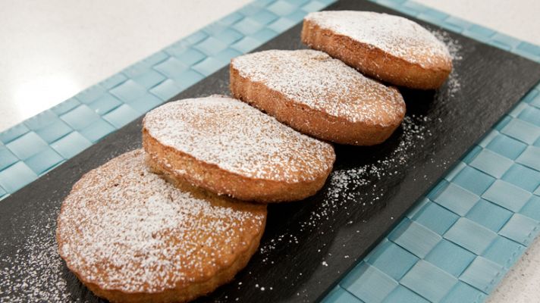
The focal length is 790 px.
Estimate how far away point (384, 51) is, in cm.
46.1
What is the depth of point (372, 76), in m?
0.475
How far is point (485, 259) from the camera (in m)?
0.418
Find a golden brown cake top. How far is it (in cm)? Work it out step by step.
Location: (149, 229)
Edge pixels: (58, 223), (255, 235)
Size in the image = √((255 - 58)² + (235 - 223)²) = 197 px
Physical size ≈ 9.6 cm
Depth = focal length · physical size / size in the image = 790 · 9.6 / 197 = 38.5 cm
